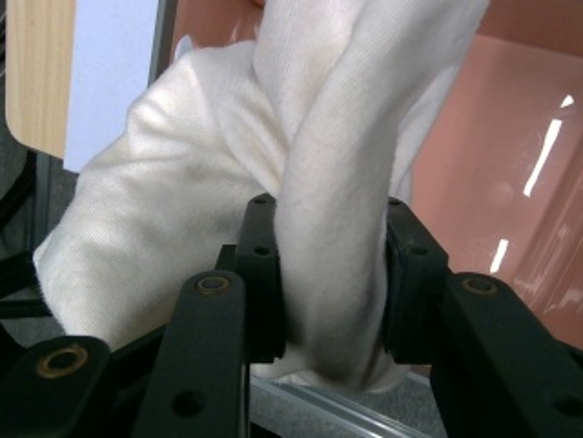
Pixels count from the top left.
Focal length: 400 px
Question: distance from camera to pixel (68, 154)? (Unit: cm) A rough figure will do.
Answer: 36

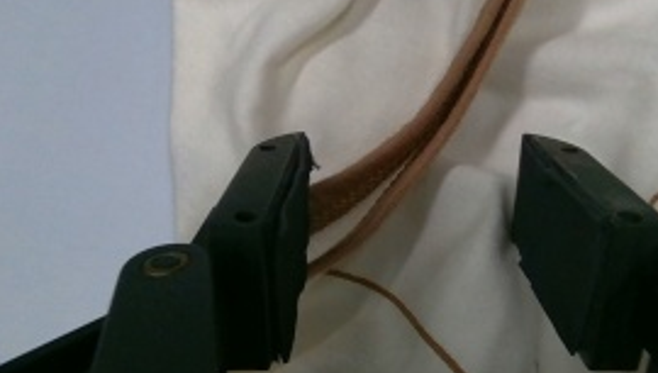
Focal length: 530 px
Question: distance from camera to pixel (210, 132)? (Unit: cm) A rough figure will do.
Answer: 13

